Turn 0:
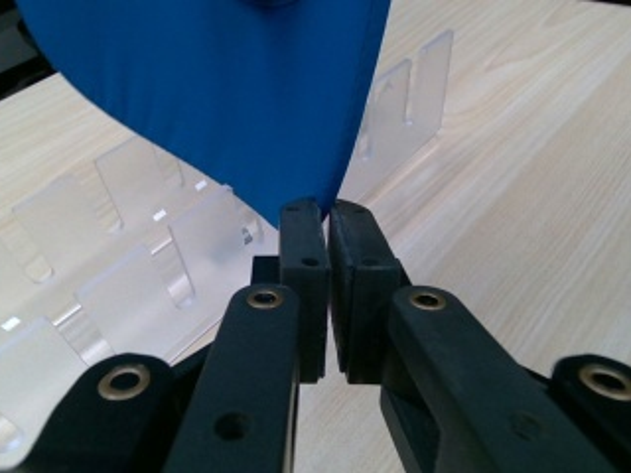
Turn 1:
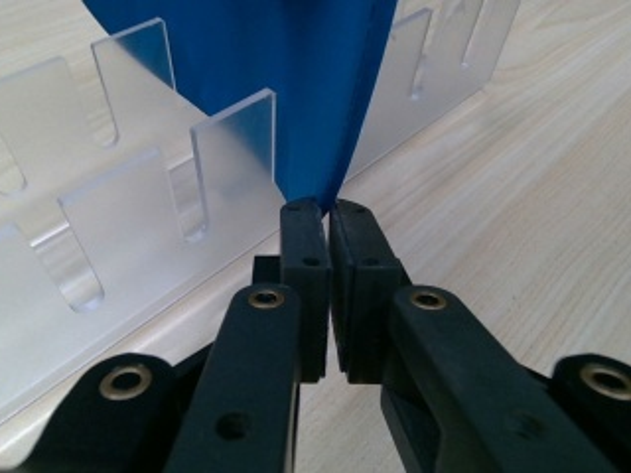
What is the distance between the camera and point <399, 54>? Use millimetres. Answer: 165 mm
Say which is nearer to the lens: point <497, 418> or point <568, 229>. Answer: point <497, 418>
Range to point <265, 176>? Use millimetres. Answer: 150 mm
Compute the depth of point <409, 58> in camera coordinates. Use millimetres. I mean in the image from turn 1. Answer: 171 mm
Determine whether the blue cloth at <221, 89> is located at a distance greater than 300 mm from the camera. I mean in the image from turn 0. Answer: nope
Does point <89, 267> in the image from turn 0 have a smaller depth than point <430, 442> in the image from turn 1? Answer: nope
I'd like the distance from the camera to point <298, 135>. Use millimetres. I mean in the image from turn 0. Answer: 126 mm
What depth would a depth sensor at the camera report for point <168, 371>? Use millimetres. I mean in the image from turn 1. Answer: 62 mm
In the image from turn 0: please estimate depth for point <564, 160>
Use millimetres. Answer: 251 mm
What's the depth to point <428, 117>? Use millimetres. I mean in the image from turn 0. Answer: 254 mm
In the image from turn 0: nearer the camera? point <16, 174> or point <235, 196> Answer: point <235, 196>
